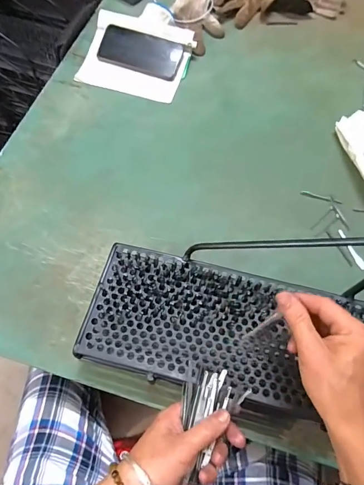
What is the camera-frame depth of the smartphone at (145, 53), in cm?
69.6
